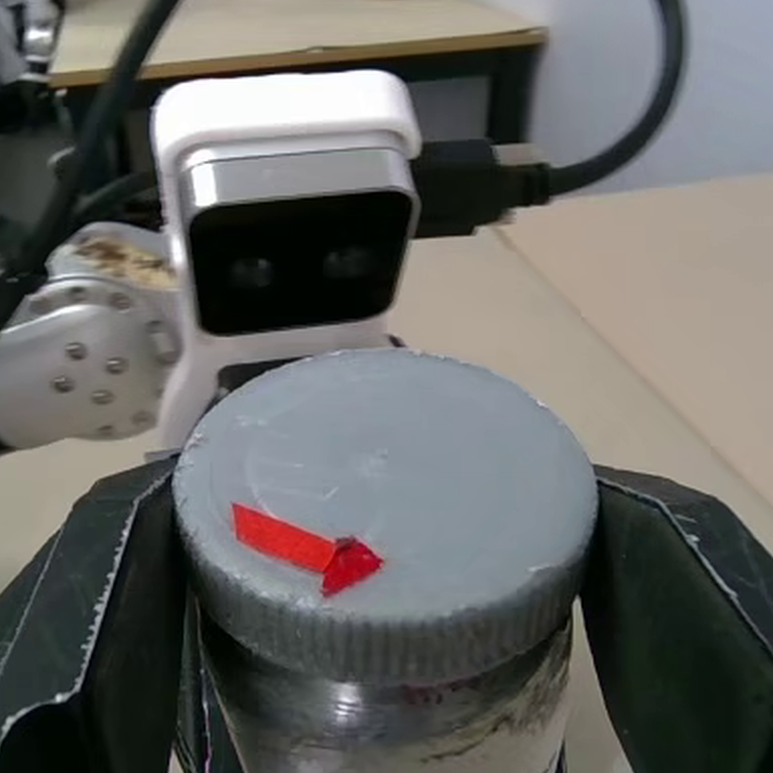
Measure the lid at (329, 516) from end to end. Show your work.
Actual size ≈ 4.4 cm
Endpoints: (178, 516), (594, 516)
Size in the image = 594 - 178 = 416 px
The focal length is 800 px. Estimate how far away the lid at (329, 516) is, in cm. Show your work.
Distance = focal length * actual size / size in the image = 800 * 4.4 / 416 = 8.5 cm
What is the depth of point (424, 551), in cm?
8.0
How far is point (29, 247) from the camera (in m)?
0.180
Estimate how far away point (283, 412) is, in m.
0.098
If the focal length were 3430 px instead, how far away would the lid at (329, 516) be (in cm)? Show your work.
Distance = focal length * actual size / size in the image = 3430 * 4.4 / 416 = 36.3 cm
